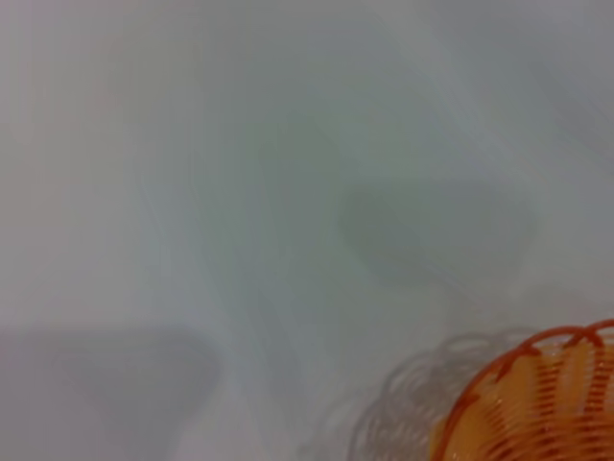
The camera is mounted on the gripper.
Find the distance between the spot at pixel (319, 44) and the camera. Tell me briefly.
Depth: 12.8 in.
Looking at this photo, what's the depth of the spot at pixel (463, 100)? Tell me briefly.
Looks like 13.3 in.
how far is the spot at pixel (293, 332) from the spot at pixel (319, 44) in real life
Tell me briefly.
Looks like 6.7 in.
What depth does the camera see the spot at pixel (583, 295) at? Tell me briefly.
Maybe 11.7 in.
